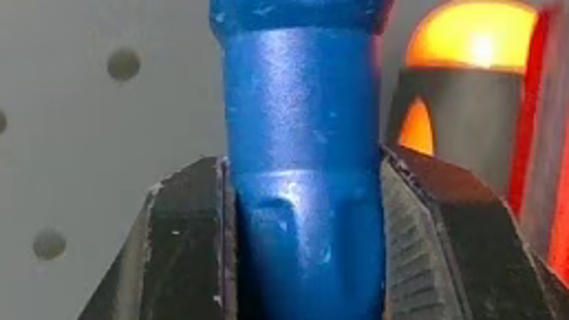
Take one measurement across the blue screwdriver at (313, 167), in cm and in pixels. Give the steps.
Real size ≈ 1.6 cm
Endpoints: (230, 169), (380, 166)
Apparent size = √((380 - 230)² + (169 - 166)²) = 150 px
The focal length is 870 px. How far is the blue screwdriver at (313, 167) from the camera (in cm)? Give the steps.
Depth = focal length × real size / apparent size = 870 × 1.6 / 150 = 9.3 cm
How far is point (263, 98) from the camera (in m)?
0.09
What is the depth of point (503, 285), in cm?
7.1
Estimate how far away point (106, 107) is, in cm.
17.8
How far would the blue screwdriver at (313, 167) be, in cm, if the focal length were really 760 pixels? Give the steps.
Depth = focal length × real size / apparent size = 760 × 1.6 / 150 = 8.1 cm
